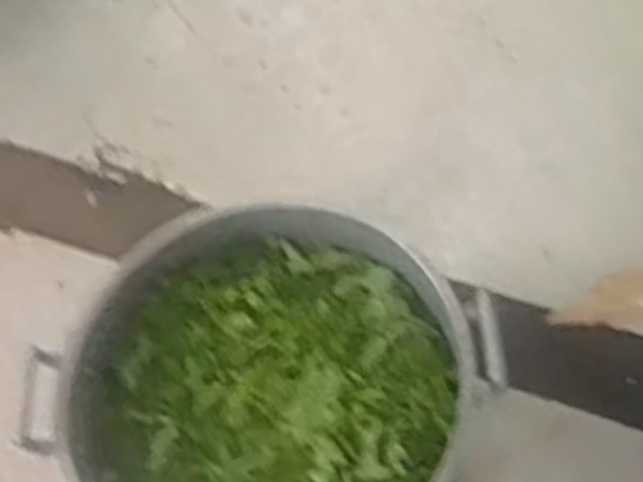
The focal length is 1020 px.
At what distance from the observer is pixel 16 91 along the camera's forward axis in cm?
215.1

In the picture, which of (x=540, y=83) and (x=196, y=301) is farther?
(x=540, y=83)

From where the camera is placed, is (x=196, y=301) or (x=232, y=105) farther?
(x=232, y=105)

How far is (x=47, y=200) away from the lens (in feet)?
6.779

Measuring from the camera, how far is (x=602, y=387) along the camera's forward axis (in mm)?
1788

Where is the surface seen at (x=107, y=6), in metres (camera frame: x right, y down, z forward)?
(-0.470, -0.518, 2.273)

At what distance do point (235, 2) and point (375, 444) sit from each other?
1.277m

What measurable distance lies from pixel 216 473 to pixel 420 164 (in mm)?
855

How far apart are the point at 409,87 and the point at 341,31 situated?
21.7 cm

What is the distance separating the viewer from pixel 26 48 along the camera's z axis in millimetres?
2212

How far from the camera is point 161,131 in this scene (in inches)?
83.10

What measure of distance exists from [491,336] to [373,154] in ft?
2.732

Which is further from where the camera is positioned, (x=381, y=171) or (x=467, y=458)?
(x=381, y=171)

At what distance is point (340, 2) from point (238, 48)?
9.94 inches

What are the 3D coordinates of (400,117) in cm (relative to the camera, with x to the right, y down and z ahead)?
(16.0, -25.1, 205.0)

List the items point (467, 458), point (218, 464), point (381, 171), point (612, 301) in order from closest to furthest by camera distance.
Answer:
point (218, 464) < point (612, 301) < point (467, 458) < point (381, 171)

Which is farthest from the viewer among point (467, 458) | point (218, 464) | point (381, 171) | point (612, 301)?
point (381, 171)

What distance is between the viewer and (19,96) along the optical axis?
7.031 feet

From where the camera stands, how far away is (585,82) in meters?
2.058

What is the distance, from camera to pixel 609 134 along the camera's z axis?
2.010 meters

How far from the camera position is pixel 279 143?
207.0 cm

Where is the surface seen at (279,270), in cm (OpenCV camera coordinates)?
(-5.6, 4.0, 143.8)

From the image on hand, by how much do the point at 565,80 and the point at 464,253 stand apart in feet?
1.505
